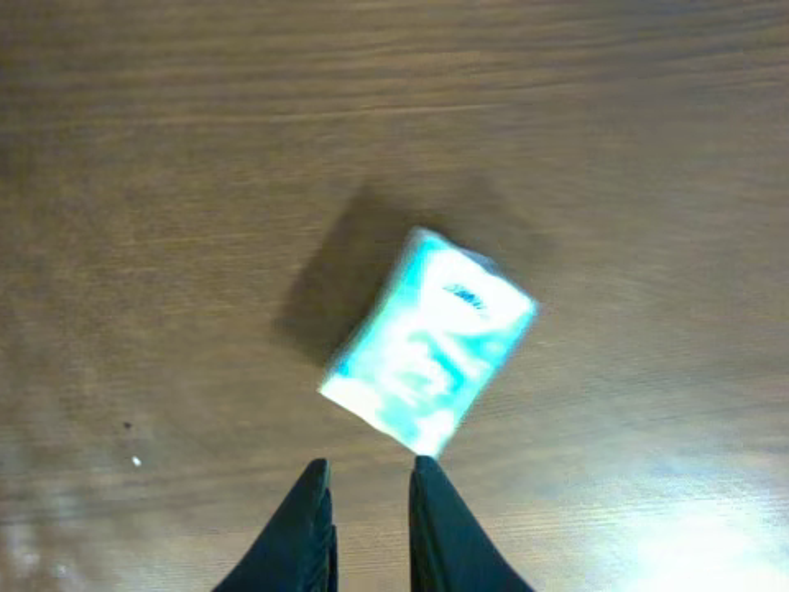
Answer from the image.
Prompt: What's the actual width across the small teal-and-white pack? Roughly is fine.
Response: 53 mm

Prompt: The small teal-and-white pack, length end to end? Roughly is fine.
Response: 76 mm

